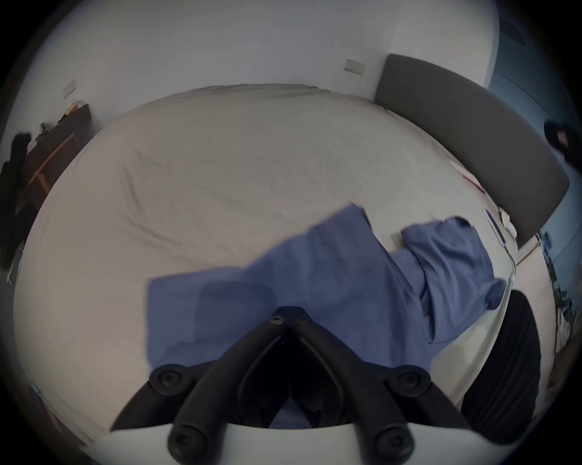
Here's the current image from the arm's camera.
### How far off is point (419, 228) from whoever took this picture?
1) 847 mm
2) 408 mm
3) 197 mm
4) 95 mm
3)

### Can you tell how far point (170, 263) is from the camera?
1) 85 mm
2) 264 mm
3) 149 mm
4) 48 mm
3)

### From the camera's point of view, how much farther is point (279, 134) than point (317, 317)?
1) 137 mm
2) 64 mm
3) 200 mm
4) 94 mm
3)

